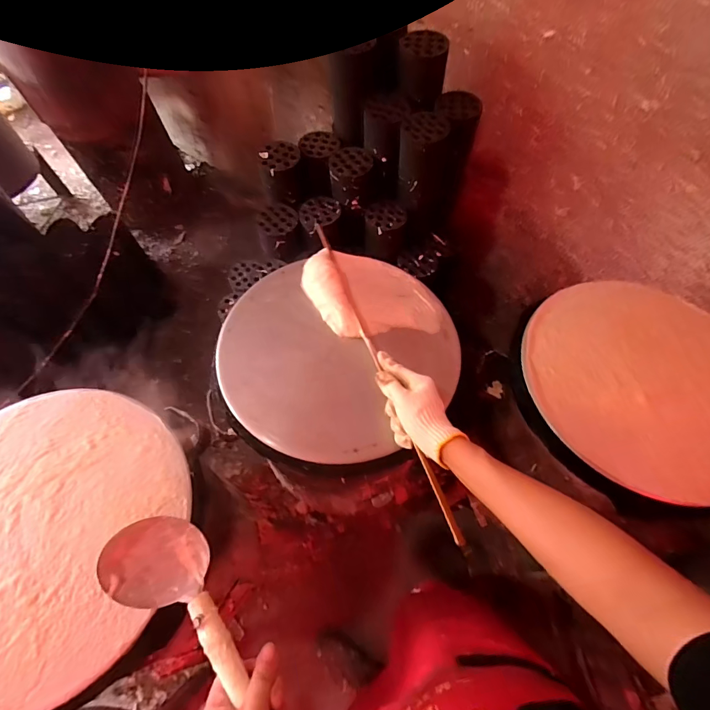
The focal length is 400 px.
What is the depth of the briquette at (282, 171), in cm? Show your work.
Opposite edges: (278, 141), (285, 205)
Real size ~ 14.9 cm
Apparent size = sqrt((285 - 278)**2 + (205 - 141)**2) = 64 px
Distance from the camera = focal length * real size / apparent size = 400 * 14.9 / 64 = 93.1 cm
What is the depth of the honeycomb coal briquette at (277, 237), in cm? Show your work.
Opposite edges: (273, 204), (286, 263)
Real size ~ 14.4 cm
Apparent size = sqrt((286 - 273)**2 + (263 - 204)**2) = 60 px
Distance from the camera = focal length * real size / apparent size = 400 * 14.4 / 60 = 96.0 cm
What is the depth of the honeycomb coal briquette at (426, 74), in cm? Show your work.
Opposite edges: (429, 30), (417, 106)
Real size ~ 16.0 cm
Apparent size = sqrt((429 - 417)**2 + (106 - 30)**2) = 77 px
Distance from the camera = focal length * real size / apparent size = 400 * 16.0 / 77 = 83.1 cm
